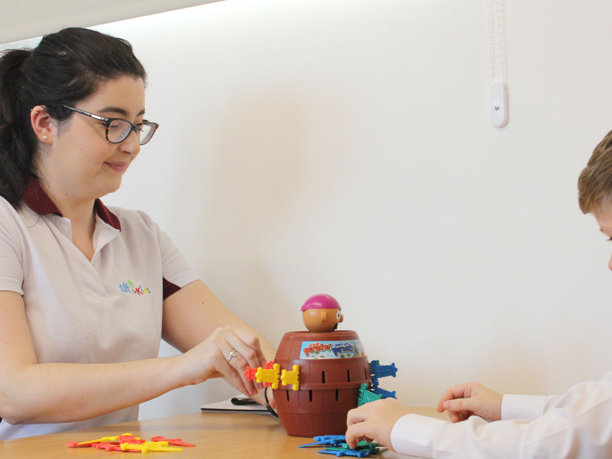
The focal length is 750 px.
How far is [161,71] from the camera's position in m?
2.00

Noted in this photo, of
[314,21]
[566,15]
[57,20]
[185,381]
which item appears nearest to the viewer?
[185,381]

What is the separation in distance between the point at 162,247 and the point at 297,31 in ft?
1.99

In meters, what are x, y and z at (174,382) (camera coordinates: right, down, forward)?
(-0.22, 0.26, 1.26)

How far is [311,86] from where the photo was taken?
5.86 feet

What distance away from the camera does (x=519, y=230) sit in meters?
1.52

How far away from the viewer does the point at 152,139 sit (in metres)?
2.01

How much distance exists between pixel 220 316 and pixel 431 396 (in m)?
0.50

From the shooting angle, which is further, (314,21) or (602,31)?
(314,21)

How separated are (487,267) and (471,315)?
0.35 feet

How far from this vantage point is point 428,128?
64.2 inches

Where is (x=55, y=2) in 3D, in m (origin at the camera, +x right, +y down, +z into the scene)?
(-0.68, -0.62, 2.11)

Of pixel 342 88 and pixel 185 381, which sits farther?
pixel 342 88

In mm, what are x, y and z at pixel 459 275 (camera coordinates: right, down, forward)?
(330, 99, 1582)

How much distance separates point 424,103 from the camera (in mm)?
1637

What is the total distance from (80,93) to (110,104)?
0.06 metres

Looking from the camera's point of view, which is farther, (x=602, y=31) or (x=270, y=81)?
(x=270, y=81)

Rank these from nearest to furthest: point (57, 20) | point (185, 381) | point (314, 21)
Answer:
1. point (185, 381)
2. point (314, 21)
3. point (57, 20)

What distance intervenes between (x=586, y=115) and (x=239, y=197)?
2.77 feet

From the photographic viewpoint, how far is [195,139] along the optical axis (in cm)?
195

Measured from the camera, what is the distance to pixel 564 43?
4.93 feet

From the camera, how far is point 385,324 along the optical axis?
166cm

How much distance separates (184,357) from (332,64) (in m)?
0.82
